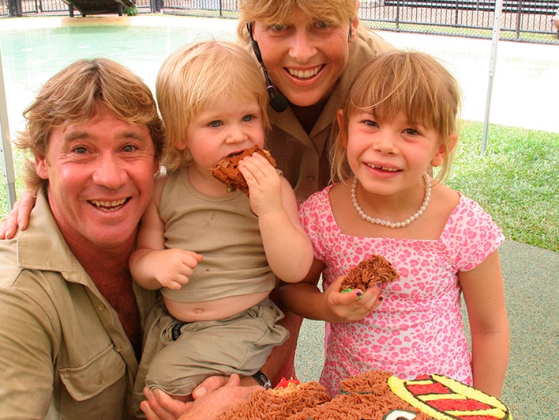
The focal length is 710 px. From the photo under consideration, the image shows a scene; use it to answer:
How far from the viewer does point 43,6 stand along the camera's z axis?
75.0ft

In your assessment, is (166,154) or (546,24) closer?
(166,154)

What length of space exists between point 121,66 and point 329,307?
0.87 meters

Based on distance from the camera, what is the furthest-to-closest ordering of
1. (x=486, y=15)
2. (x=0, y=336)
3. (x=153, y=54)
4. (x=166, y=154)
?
(x=486, y=15)
(x=153, y=54)
(x=166, y=154)
(x=0, y=336)

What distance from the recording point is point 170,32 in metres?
17.3

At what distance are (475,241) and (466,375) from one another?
0.41 m

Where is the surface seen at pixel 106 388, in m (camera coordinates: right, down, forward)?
(-0.49, 0.51, 2.01)

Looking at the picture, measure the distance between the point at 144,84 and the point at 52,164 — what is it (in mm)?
345

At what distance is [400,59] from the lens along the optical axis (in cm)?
184

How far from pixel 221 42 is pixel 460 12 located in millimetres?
16151

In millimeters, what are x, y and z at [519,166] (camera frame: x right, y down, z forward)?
(2251, -410, 6770)

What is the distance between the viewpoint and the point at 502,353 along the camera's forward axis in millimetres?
2069

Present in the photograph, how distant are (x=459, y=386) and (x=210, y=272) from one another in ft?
2.50

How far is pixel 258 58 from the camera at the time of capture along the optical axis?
2.24 meters

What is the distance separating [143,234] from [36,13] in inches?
839

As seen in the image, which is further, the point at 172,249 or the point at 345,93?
the point at 345,93

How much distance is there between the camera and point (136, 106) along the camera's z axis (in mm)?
1892

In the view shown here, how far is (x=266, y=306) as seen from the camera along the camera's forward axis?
2.10 m

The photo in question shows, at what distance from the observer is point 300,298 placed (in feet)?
6.93

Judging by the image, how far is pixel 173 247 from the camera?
6.64ft

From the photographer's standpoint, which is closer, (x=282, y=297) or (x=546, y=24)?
(x=282, y=297)

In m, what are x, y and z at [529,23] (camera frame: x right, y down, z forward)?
(5.57, -4.16, 16.02)

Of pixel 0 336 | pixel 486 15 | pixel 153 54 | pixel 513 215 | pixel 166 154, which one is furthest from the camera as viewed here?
pixel 486 15
